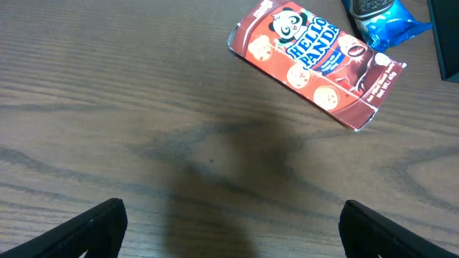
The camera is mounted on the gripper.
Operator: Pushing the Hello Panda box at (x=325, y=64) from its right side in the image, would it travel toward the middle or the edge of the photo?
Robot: the middle
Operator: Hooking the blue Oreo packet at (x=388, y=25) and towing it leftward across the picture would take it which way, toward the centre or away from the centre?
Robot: toward the centre
